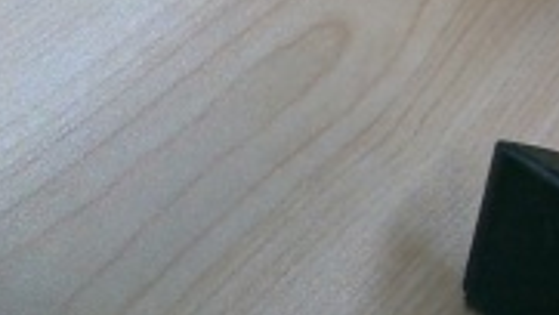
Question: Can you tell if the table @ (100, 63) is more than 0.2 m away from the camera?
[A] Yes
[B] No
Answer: B

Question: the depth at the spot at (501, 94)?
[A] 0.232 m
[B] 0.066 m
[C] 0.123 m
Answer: C

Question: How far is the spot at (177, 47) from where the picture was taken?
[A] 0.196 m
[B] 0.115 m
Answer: B

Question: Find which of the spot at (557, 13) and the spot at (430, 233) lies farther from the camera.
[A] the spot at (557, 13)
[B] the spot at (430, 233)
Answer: A

